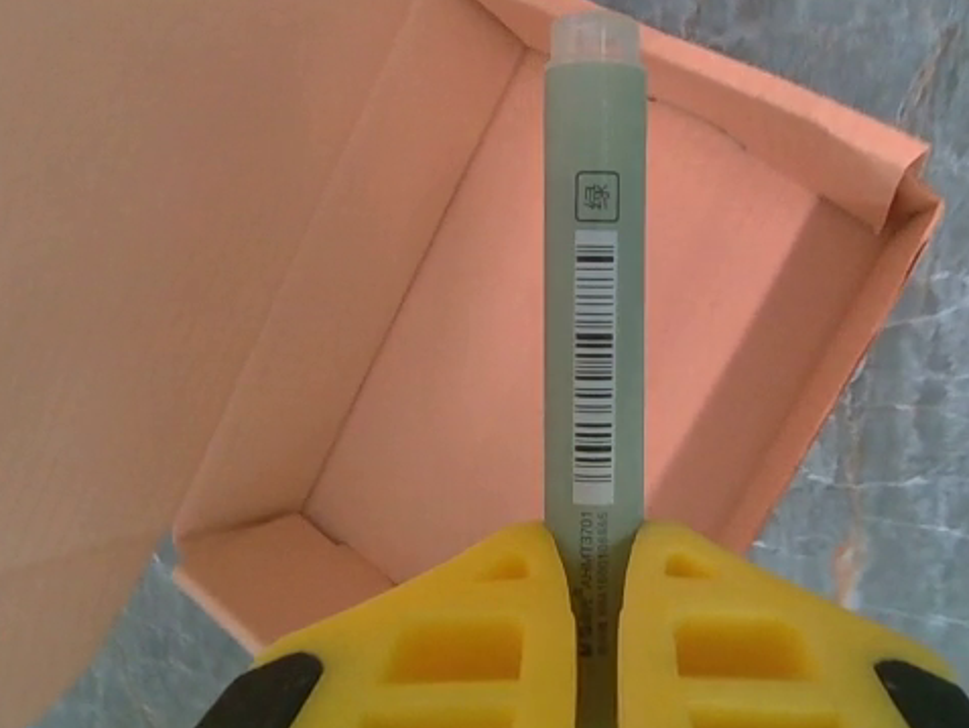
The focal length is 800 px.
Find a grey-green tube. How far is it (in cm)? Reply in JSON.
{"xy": [592, 76], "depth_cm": 8.6}
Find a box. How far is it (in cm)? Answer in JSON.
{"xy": [244, 133], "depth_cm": 14.4}
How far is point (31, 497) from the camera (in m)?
0.14
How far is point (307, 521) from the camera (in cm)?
21.7
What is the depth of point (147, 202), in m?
0.13
